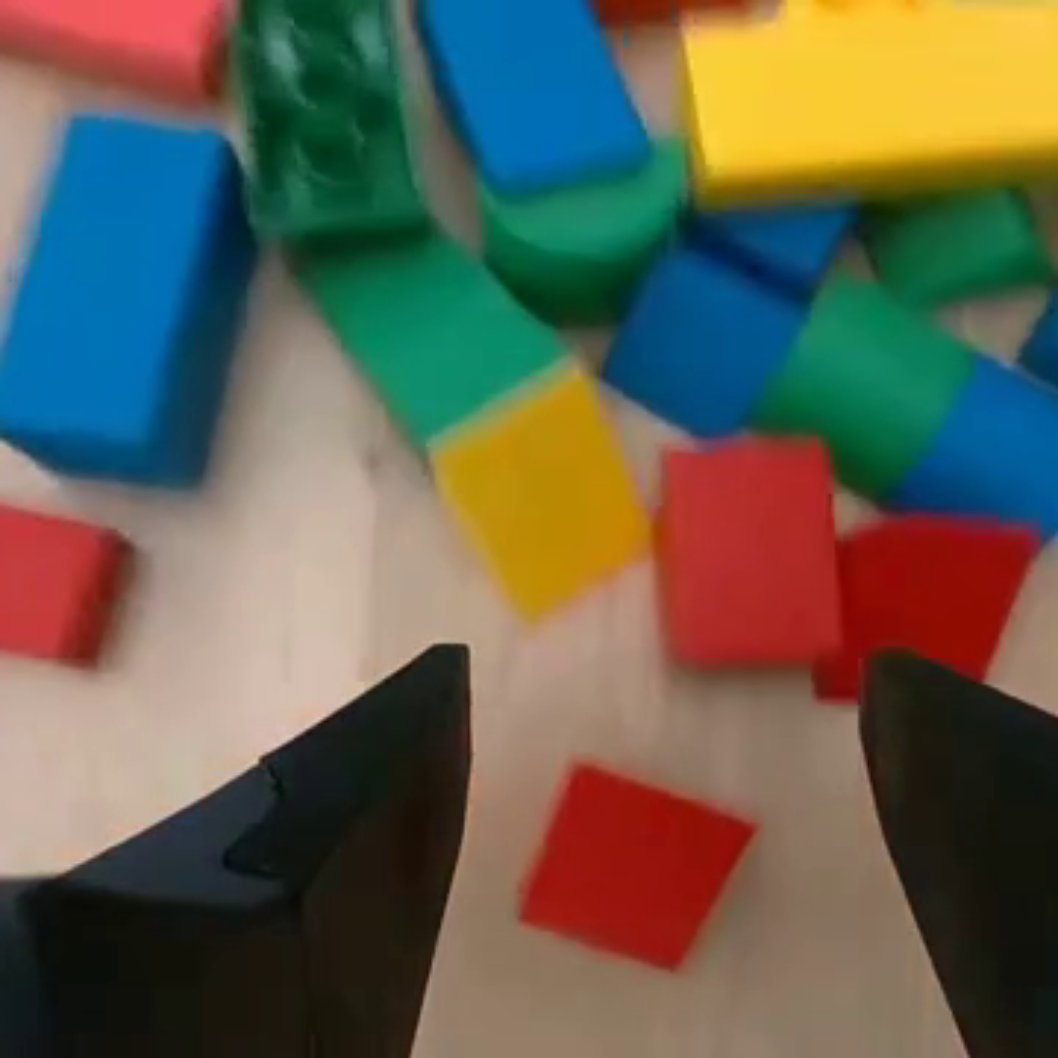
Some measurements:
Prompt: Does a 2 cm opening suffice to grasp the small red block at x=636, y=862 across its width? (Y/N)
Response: N

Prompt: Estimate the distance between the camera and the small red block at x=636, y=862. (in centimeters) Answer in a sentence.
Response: In this image, the depth of the small red block at x=636, y=862 is roughly 16.3 cm.

